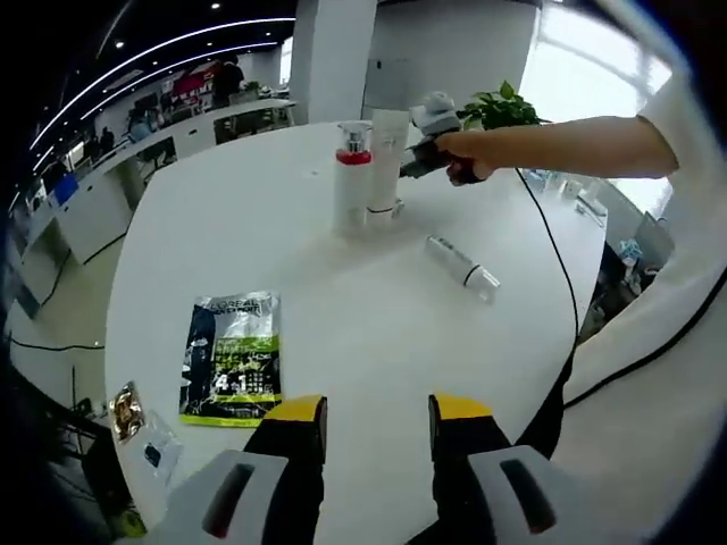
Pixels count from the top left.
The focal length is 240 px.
Say whether point (x=376, y=368) is located less than 40 cm from the camera that shot this. (Y/N)
=> Y.
What's the distance from my viewpoint to point (x=474, y=186), in centimeters?
=> About 56.1 cm.
Hey, which is nearer the camera, point (x=198, y=192) or point (x=387, y=107)?
=> Point (x=198, y=192).
Point (x=403, y=460): less than 9 cm from camera? (Y/N)
=> N.
If you measured straight from point (x=198, y=192) to point (x=403, y=460) with a ruler, what would you get, in centimeters?
=> About 63.5 cm.
Give an estimate of the distance between point (x=291, y=387) and point (x=406, y=85). Use centimeters.
=> About 331.5 cm.
Please estimate how far point (x=376, y=368) lies from point (x=474, y=186). Use centimeters.
=> About 55.0 cm.
For this image, determine the depth of point (x=291, y=387). Use centimeters.
=> About 20.4 cm.
